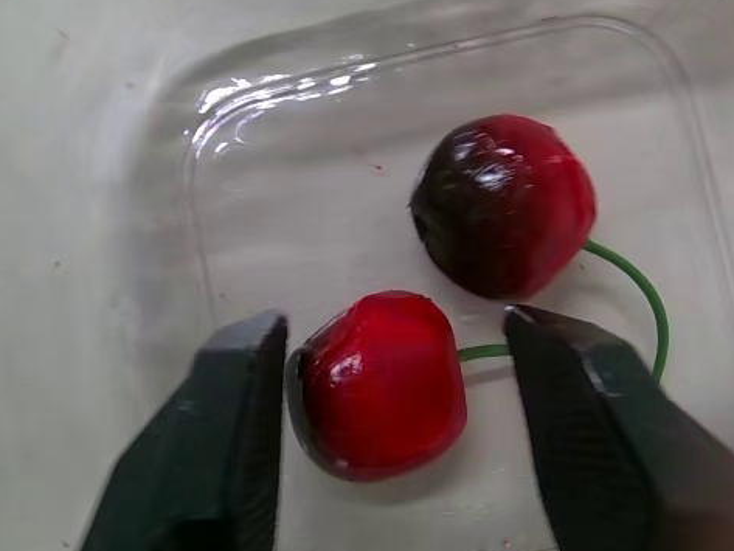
As far as I can tell, the point at [598, 360] is 7.3 cm from the camera.
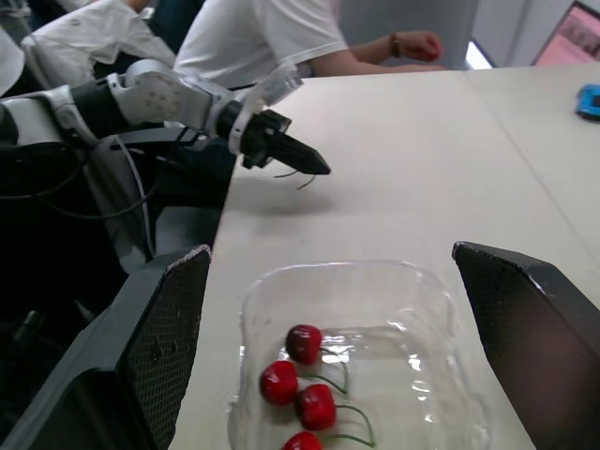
As far as I can tell, the point at [178, 390] is 7.5 cm from the camera.
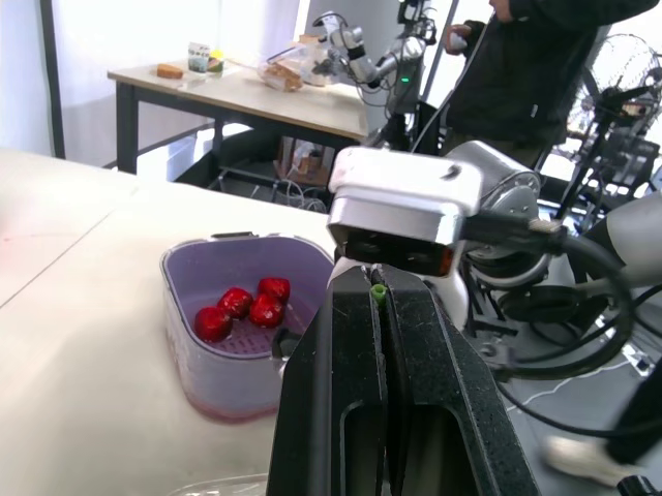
As far as I can tell, the thin green stem near [378, 291] is 7.8 cm from the camera.
